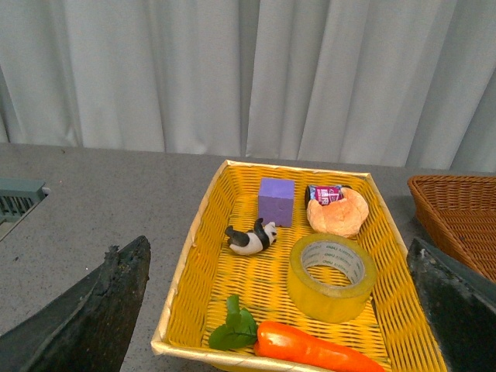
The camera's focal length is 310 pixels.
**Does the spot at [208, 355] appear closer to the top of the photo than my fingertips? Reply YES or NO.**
NO

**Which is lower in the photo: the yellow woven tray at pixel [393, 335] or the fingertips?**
the yellow woven tray at pixel [393, 335]

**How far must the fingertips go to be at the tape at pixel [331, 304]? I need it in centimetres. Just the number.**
28.8

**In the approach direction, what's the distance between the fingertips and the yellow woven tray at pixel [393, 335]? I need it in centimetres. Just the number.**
14.3

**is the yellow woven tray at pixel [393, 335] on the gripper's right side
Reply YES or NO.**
YES

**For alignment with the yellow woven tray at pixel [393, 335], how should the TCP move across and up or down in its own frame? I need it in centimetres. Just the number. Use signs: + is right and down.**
[15.7, 25.3]

